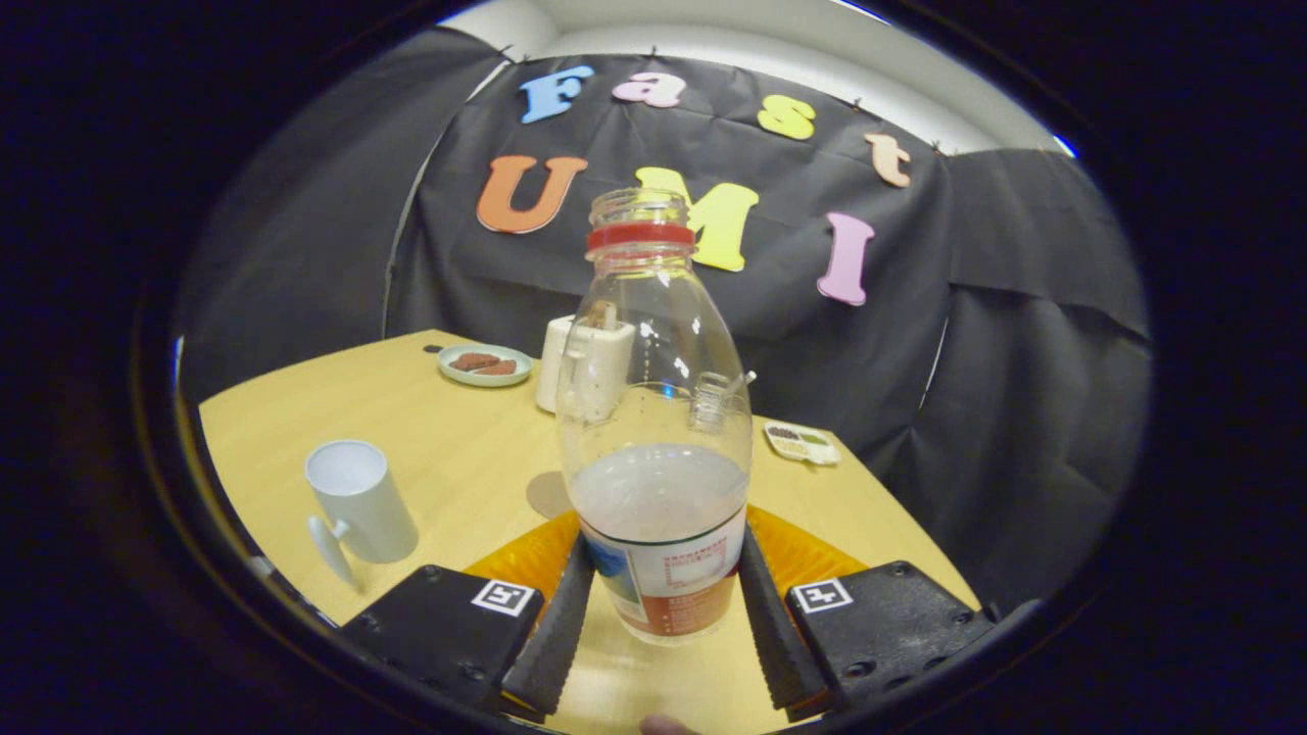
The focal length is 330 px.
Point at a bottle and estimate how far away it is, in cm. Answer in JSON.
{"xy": [656, 422], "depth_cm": 8.8}
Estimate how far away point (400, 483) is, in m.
0.259
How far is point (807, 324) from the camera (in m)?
0.806
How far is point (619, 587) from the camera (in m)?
0.102
